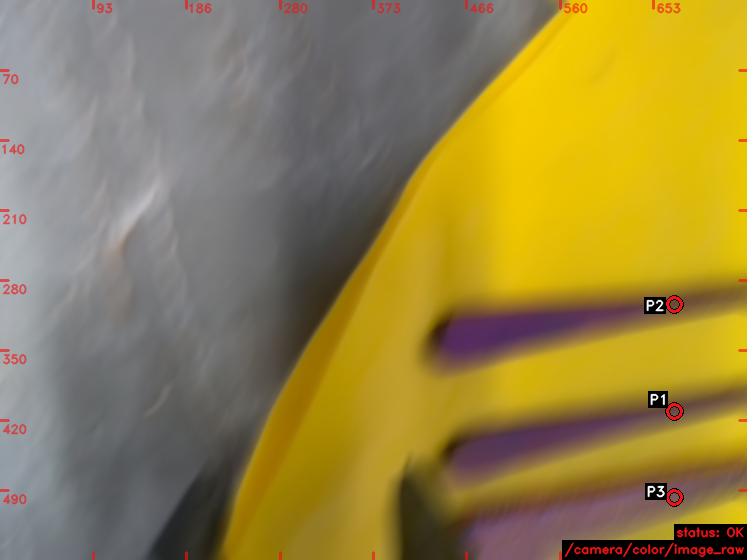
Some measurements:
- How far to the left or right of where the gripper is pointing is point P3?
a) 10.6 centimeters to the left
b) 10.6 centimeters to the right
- b) 10.6 centimeters to the right
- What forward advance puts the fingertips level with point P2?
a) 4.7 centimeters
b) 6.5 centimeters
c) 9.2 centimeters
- a) 4.7 centimeters
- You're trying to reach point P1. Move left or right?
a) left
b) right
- b) right
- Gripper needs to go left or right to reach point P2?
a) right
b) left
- a) right
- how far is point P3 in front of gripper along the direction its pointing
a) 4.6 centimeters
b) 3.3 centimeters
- b) 3.3 centimeters
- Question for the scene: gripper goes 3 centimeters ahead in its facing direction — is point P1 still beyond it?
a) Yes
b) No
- a) Yes
